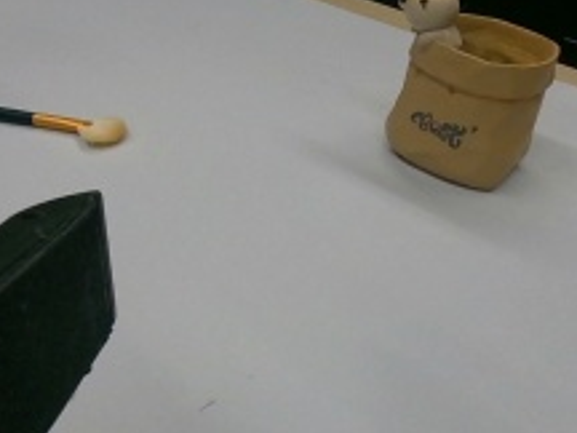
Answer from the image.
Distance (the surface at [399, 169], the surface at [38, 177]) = 19.6 cm
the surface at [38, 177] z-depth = 31.6 cm
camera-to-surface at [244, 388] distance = 21.7 cm
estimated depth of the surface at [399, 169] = 33.4 cm
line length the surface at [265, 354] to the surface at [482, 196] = 15.8 cm
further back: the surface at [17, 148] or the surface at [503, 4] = the surface at [503, 4]
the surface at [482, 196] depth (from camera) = 31.6 cm
